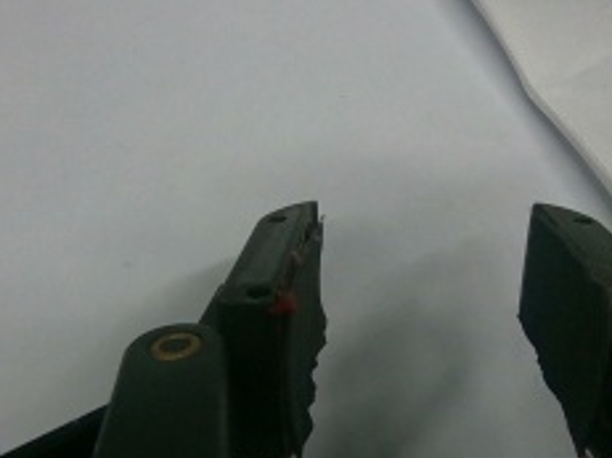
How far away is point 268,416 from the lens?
0.08 meters

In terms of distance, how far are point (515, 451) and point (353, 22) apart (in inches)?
4.83

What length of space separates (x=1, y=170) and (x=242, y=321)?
111mm

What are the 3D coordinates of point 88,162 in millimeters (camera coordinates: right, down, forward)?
(-56, -17, 156)

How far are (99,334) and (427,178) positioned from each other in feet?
0.29

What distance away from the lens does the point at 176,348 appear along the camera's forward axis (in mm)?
74

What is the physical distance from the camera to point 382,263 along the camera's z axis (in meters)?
0.14

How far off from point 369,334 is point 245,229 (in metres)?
0.04

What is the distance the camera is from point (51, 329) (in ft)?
0.46

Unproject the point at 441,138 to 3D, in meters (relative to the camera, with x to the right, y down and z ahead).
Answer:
(0.036, -0.024, 0.151)

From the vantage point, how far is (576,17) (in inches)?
6.35

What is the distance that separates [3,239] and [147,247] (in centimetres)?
3.5

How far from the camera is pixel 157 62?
0.17 m

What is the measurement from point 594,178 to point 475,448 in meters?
0.08

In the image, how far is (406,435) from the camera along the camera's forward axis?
0.12 m

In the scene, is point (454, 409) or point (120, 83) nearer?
point (454, 409)

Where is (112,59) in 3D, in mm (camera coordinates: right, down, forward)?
(-54, -48, 170)

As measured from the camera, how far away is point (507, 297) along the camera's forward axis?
0.435ft

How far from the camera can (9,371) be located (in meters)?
0.14
